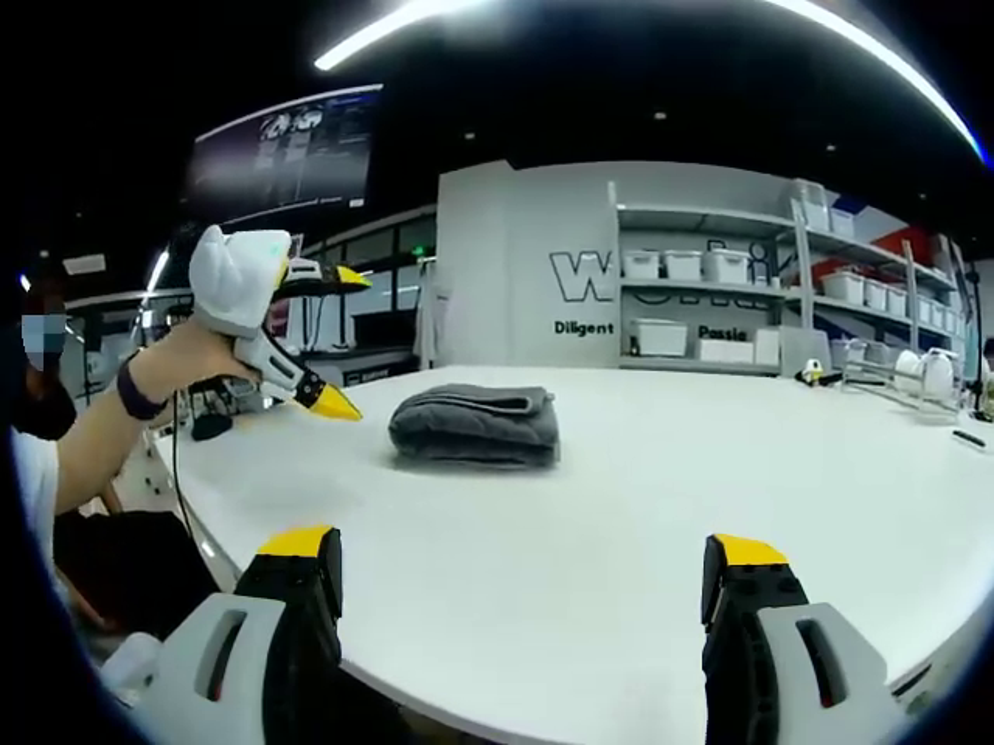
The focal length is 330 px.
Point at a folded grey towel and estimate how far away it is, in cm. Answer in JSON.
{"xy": [474, 424], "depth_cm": 31.8}
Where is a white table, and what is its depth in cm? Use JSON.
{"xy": [622, 528], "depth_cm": 21.8}
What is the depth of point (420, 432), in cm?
33.0
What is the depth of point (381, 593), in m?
0.149
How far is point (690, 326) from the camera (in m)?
2.551
